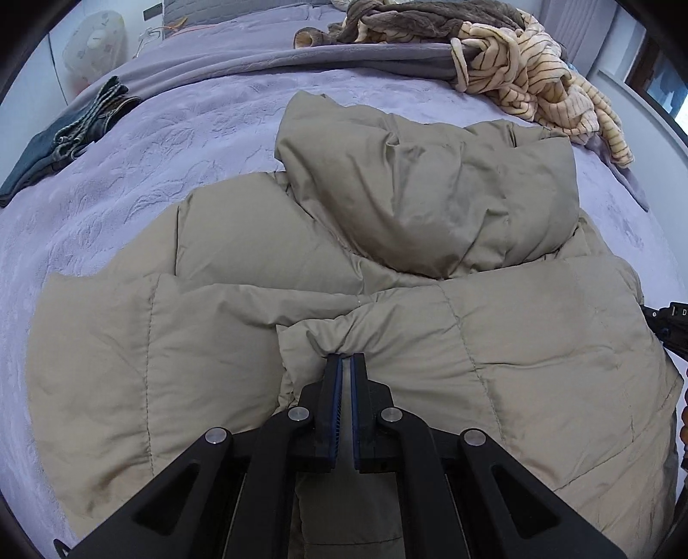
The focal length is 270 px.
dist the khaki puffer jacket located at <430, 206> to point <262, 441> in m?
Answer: Around 0.116m
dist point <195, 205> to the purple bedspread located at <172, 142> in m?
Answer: Around 0.155m
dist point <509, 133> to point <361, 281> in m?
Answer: Around 0.195m
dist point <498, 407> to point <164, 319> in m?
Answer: Around 0.148m
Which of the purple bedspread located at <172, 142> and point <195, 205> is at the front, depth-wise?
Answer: Point <195, 205>
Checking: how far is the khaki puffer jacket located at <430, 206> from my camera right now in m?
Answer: Around 0.116m
